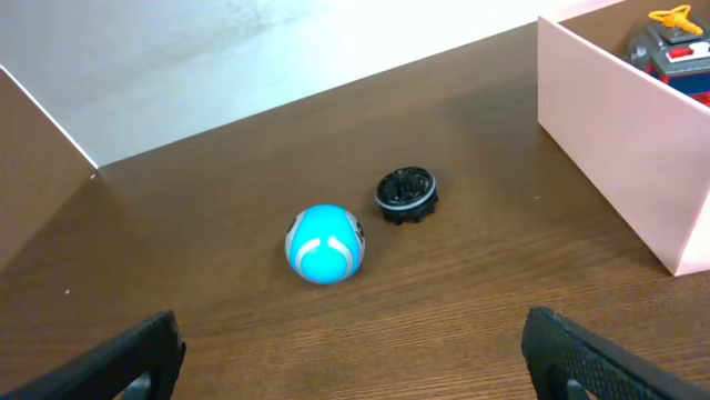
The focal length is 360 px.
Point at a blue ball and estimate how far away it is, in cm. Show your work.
Location: (326, 235)
Opposite edges: (297, 216), (353, 272)
Span in pixels = √((353 − 297)² + (272 − 216)²) = 79 px
True span ≈ 5.7 cm
Distance = focal length × true span ÷ span in pixels = 360 × 5.7 ÷ 79 = 26.0 cm
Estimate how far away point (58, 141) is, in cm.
61.4
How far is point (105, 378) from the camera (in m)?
0.07
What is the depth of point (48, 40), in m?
0.54
